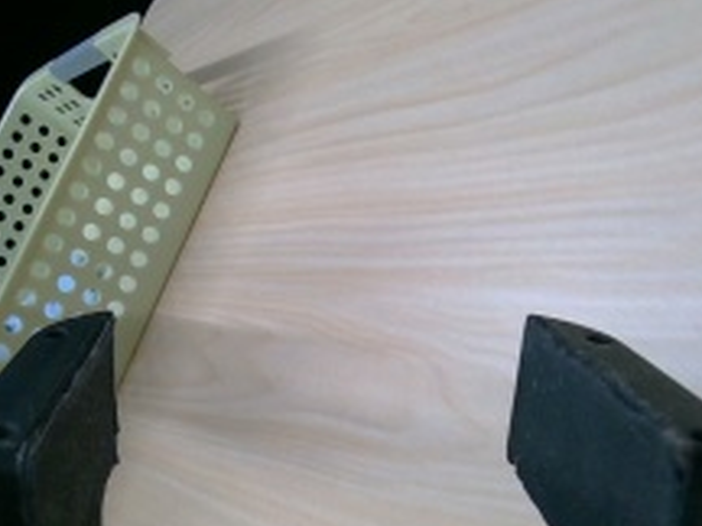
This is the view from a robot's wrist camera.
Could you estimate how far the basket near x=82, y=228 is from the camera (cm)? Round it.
35 cm

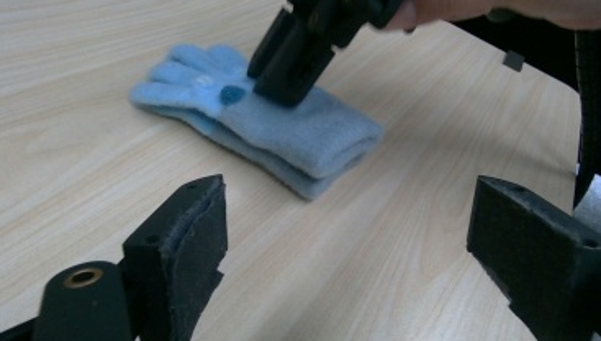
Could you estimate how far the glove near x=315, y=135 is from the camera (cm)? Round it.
18 cm

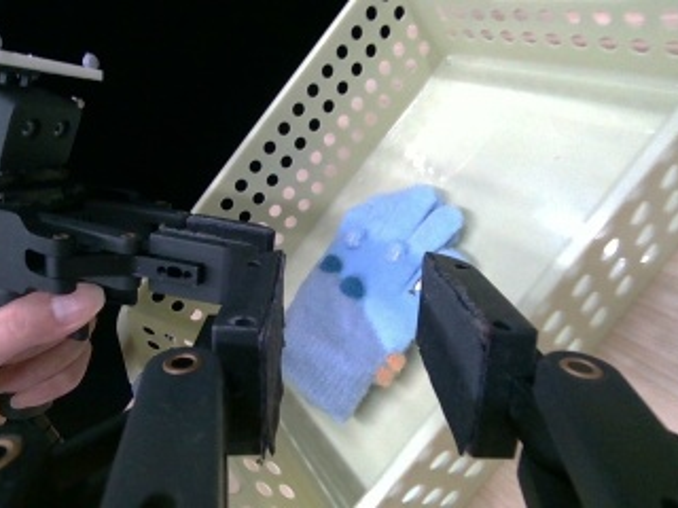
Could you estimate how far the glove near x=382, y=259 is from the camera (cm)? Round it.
25 cm

